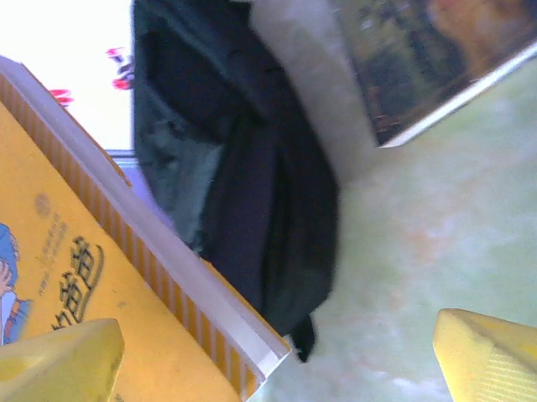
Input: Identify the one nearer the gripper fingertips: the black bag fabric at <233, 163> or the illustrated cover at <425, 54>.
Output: the illustrated cover
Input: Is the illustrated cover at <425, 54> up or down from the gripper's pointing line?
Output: up
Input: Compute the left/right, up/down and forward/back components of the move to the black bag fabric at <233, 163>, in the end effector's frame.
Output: 42 mm left, 39 mm down, 268 mm forward
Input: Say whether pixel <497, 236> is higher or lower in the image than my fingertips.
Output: higher
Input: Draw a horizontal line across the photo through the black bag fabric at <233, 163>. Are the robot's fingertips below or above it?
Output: below
